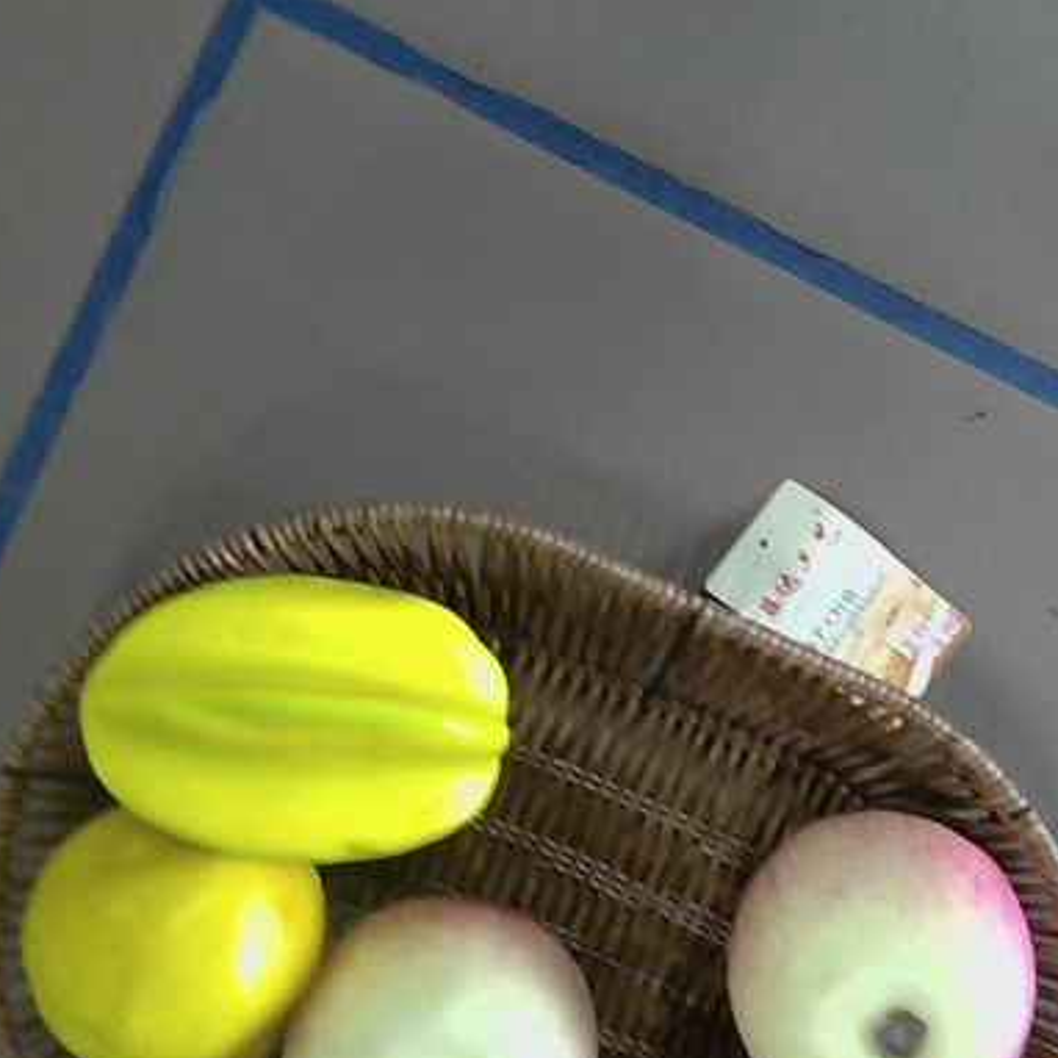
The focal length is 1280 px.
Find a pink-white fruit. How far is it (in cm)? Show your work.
Position in the image: (879, 954)
Endpoints: (729, 974), (1034, 974)
Size in the image = 1034 - 729 = 305 px
True size ≈ 7.7 cm
Depth = focal length × true size / size in the image = 1280 × 7.7 / 305 = 32.3 cm
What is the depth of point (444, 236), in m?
0.37
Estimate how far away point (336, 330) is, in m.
0.37
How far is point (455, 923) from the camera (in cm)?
32.3
